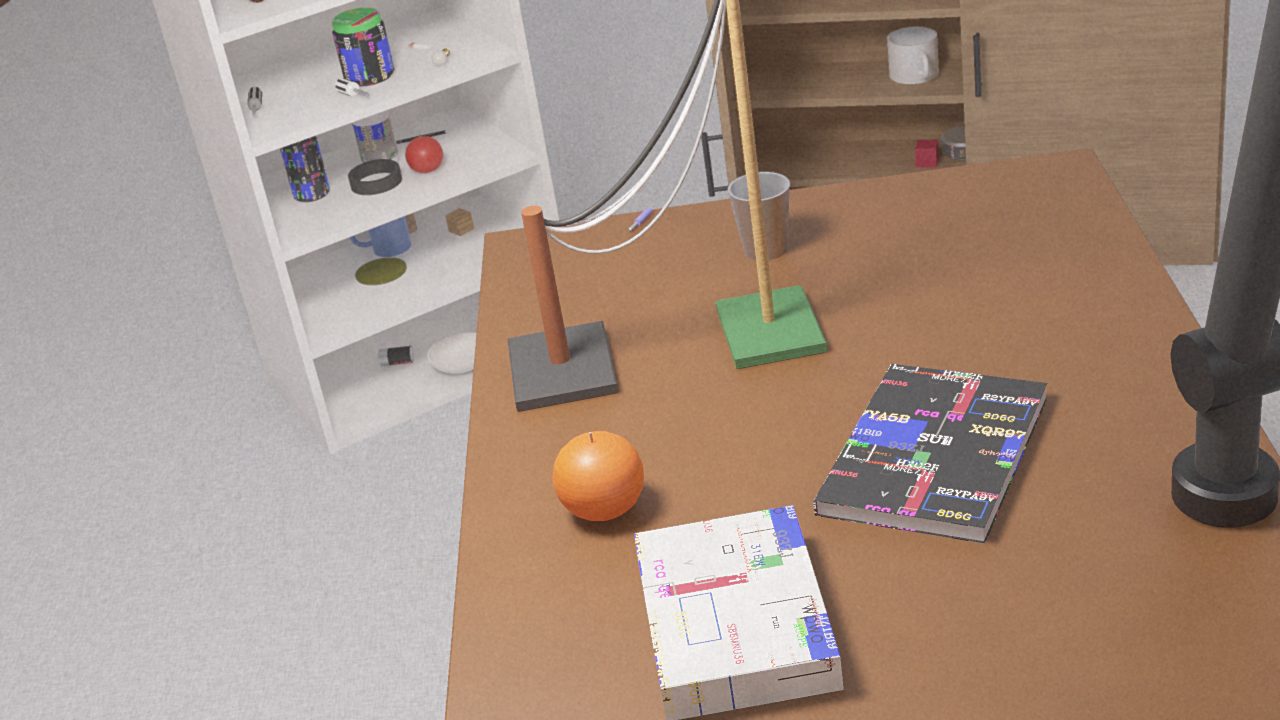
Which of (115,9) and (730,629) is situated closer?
(730,629)

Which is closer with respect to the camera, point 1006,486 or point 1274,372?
point 1274,372

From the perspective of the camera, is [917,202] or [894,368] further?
[917,202]

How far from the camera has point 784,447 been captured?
63.17 inches

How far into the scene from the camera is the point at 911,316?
1766 millimetres

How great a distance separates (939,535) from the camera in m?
1.465

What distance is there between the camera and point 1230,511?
1.410 meters

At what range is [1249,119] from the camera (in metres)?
1.216

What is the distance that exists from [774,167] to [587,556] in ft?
6.365

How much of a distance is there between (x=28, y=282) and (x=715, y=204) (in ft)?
7.418

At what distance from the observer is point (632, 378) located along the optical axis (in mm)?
1740

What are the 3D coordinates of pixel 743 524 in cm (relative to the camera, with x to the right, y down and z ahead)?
(8.8, 13.9, 145.8)

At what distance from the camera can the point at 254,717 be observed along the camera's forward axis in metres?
2.495

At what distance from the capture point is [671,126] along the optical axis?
400.2 cm

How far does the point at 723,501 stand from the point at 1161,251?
6.170 feet

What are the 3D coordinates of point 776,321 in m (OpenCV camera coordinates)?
(0.140, -0.040, 1.765)

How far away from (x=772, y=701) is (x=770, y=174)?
74.7 cm

